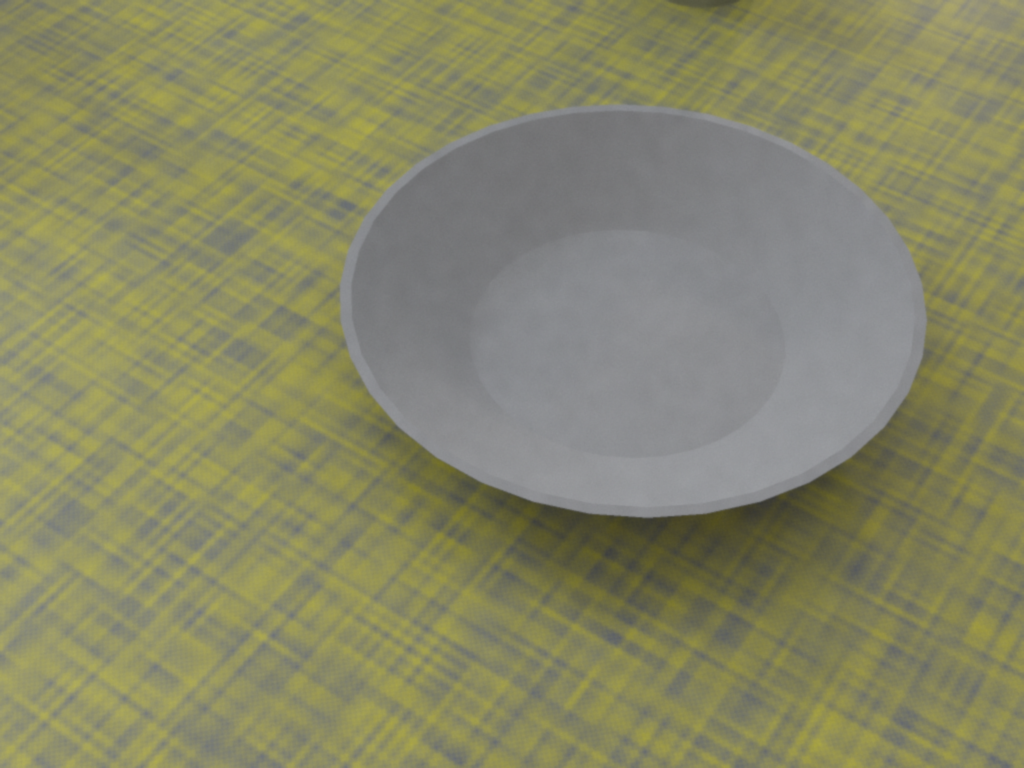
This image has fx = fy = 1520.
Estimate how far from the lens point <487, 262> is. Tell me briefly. The scene depth at point <487, 262> is 43.4 cm.
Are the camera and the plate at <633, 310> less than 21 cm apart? nope
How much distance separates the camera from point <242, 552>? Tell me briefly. The z-distance from the camera to point <242, 552> is 37.3 cm.
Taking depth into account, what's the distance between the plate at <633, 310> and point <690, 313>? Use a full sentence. The direct distance between the plate at <633, 310> and point <690, 313> works out to 1.6 cm.
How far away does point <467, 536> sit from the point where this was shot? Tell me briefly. Measured from the camera, point <467, 536> is 37.7 cm away.
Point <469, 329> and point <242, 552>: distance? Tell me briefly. The distance from point <469, 329> to point <242, 552> is 9.1 cm.
